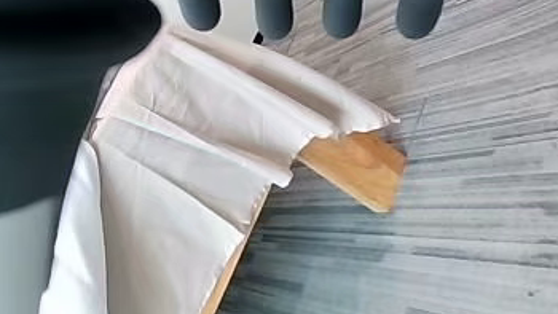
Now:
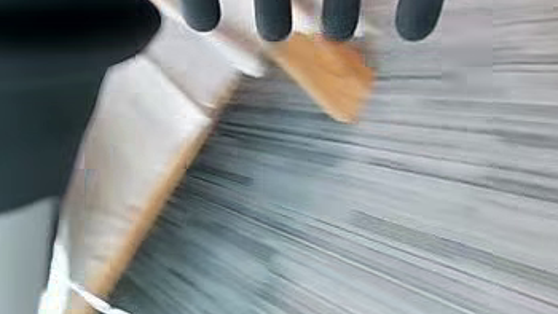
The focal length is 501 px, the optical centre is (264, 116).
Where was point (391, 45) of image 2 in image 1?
[416, 131]
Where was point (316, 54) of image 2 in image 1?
[342, 152]
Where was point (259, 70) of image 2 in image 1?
[287, 179]
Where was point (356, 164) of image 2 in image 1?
[403, 256]
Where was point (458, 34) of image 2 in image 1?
[482, 109]
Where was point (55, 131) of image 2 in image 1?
on the gripper
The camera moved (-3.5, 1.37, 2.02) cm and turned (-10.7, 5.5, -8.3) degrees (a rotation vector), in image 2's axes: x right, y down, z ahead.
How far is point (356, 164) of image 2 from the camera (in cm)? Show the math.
Match in image 1: (403, 256)
Lens distortion: small
With the camera's turn undone = (403, 256) rotated by (10.7, -5.5, 8.3) degrees = (335, 172)
Parallax in x = 335 - 356 = -21 px
Pixels from centre = 335 - 264 = 71 px
Depth = (focal length × move right - pixels from centre × move ahead) / parallax = (501 × (-3.5) - 71 × 2.02) / (-21) = (-1753.5 - 143.42) / (-21) = -1896.92 / (-21) = 90.3 cm
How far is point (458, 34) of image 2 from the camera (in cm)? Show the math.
Match in image 1: (482, 109)
Lens distortion: small
With the camera's turn undone = (482, 109) rotated by (10.7, -5.5, 8.3) degrees = (435, 44)
Parallax in x = 435 - 458 = -23 px
Pixels from centre = 435 - 264 = 171 px
Depth = (focal length × move right - pixels from centre × move ahead) / parallax = (501 × (-3.5) - 171 × 2.02) / (-23) = (-1753.5 - 345.42) / (-23) = -2098.92 / (-23) = 91.3 cm
